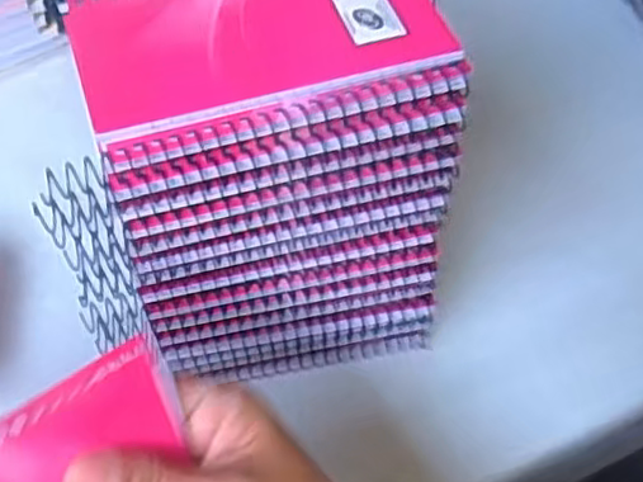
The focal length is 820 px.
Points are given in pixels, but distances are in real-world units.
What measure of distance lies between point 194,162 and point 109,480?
11.4 cm

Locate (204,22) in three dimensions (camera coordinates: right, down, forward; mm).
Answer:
(-45, -81, 313)

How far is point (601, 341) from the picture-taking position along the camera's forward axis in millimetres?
441

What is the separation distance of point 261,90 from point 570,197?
0.252 metres

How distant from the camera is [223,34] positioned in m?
0.310

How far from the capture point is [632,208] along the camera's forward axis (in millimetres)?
494

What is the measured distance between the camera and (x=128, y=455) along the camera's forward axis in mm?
253

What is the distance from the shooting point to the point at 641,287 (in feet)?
1.530

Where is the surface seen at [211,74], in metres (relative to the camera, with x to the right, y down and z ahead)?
(-0.041, -0.059, 0.299)

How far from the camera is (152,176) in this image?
11.32 inches

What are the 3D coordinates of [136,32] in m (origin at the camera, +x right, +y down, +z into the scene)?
(-0.069, -0.077, 0.305)

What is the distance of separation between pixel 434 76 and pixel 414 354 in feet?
0.531

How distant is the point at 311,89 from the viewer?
0.974ft

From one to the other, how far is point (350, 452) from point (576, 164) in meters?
0.222

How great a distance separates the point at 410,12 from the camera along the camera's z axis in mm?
319

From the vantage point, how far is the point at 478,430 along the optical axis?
39.8cm

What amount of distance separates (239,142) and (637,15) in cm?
35.2
